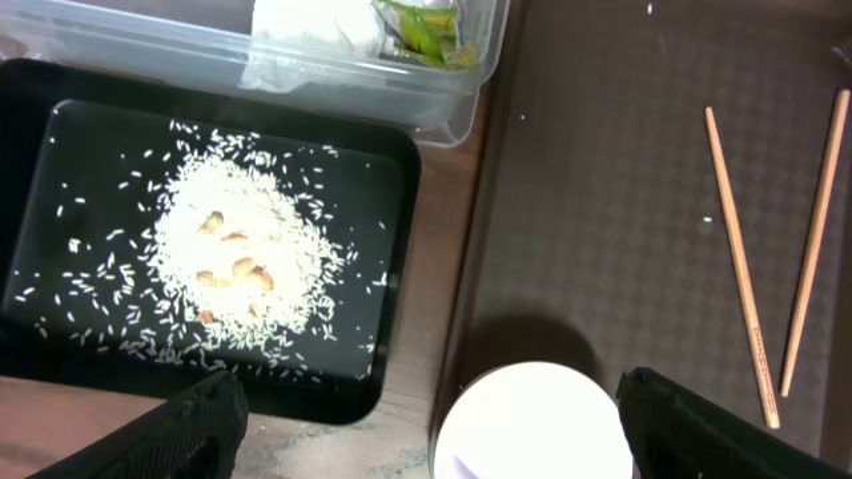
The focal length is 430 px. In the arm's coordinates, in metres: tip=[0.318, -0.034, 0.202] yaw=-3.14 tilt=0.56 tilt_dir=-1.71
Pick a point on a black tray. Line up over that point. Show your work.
Black tray: pixel (84, 119)
Where the gripper would land: (399, 317)
Error right in the picture ≈ -0.224 m
Error up in the picture ≈ 0.136 m
Picture right, in the arm's axes = (cos(yaw), sin(yaw)) = (cos(-3.14), sin(-3.14)) = (-1.000, -0.002)
Picture up, in the arm's axes = (-sin(yaw), cos(yaw)) = (0.002, -1.000)
Move = error right × picture right + error up × picture up = -0.224 × (-1.000, -0.002) + 0.136 × (0.002, -1.000) = (0.224, -0.136) m
Goal = tip + move = (0.318, -0.034) + (0.224, -0.136) = (0.542, -0.170) m
Length of the move = √(0.224² + (-0.136)²) = 0.262 m
Lined up to begin with (within 0.02 m)? 0.262 ≥ 0.02, so no
